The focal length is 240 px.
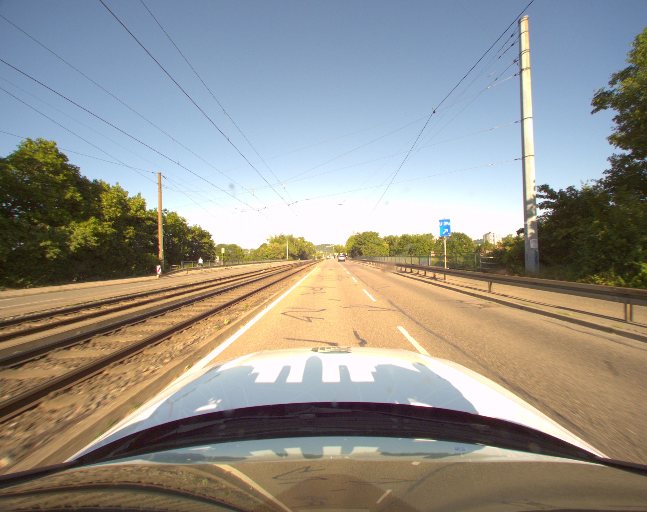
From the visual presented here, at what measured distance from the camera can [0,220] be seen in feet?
49.8

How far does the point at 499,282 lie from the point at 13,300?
22285mm

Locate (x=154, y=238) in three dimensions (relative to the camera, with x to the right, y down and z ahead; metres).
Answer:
(-20.85, -1.95, 29.08)

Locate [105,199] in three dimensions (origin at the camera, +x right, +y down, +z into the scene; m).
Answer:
(-20.73, -5.05, 22.52)

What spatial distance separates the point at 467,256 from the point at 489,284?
857cm

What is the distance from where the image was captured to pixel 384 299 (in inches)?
335

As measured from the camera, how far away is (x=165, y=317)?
6.37 metres

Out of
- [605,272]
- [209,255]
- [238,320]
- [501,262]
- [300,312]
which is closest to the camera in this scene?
[238,320]

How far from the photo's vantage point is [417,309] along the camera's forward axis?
6848 millimetres

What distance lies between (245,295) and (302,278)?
23.6 ft

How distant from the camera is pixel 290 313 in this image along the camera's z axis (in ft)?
21.6

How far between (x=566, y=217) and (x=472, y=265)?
219 inches

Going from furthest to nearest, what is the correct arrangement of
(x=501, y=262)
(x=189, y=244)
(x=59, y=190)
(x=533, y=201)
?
(x=189, y=244) → (x=59, y=190) → (x=501, y=262) → (x=533, y=201)

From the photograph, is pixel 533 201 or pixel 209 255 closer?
pixel 533 201

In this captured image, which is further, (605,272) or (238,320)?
(605,272)

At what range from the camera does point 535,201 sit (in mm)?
11648

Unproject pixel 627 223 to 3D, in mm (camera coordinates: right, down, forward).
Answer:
(10025, -1033, 8115)

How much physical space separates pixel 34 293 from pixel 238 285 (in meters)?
13.0

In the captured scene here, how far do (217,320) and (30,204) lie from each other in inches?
1091

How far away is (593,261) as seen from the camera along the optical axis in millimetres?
8832

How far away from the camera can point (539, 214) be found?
13.8 metres

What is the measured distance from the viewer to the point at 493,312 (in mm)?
6235

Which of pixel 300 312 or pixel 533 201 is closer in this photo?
pixel 300 312
